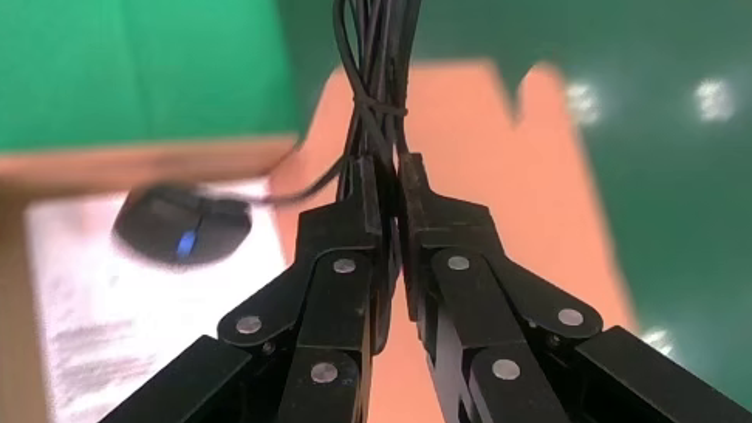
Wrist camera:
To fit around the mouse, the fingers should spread 0.046 meters.
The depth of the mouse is 0.391 meters.
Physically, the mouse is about 0.072 meters in length.
